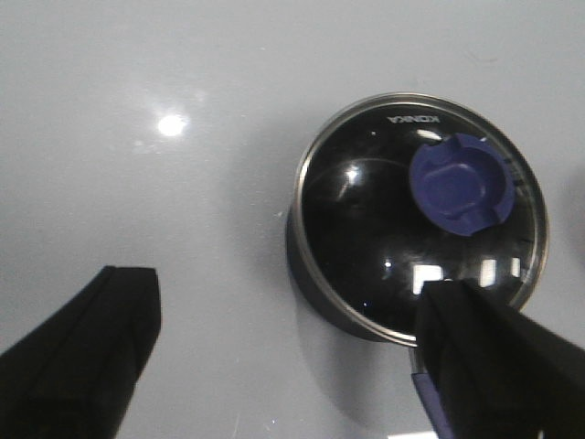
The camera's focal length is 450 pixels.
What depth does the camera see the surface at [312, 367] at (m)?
Depth: 0.339 m.
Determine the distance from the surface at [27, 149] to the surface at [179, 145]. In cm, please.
It comes to 11.7 cm.
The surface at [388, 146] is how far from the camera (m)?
0.302 m, roughly.
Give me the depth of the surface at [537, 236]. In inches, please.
I'd estimate 11.8 in.
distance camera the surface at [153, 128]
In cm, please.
Roughly 38.3 cm.
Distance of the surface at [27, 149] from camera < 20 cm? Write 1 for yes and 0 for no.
0
